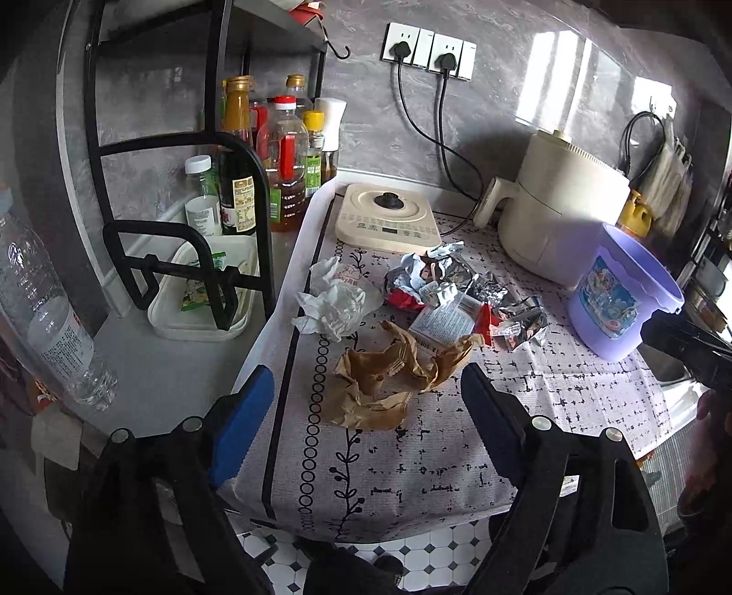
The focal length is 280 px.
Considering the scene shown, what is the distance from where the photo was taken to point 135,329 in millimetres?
252

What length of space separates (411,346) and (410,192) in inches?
16.61

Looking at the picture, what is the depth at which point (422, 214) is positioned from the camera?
1.644 ft

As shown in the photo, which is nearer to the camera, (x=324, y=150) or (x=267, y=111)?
(x=267, y=111)

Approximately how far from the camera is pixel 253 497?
0.547ft

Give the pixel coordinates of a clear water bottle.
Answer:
(51, 316)

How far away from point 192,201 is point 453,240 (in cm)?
45.6

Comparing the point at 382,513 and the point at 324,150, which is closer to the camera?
the point at 382,513

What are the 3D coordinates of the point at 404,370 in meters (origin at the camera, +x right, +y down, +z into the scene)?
(0.041, 0.080, 0.284)

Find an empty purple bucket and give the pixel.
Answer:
(616, 293)

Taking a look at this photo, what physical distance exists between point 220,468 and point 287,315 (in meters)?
0.241

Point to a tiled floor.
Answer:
(434, 559)

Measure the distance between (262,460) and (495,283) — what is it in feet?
1.182

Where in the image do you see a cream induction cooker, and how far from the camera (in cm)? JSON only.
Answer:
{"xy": [388, 219], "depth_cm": 46.8}

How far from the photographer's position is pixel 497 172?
548 mm

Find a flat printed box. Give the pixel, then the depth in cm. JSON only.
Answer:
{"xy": [443, 320], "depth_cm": 31.3}

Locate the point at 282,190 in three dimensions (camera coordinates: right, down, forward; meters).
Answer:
(-0.125, -0.157, 0.394)

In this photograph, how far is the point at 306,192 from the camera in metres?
0.477

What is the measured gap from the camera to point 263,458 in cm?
19.2

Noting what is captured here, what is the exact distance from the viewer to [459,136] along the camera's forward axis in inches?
19.88

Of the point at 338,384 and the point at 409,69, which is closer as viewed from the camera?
the point at 338,384

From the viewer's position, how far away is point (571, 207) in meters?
0.359
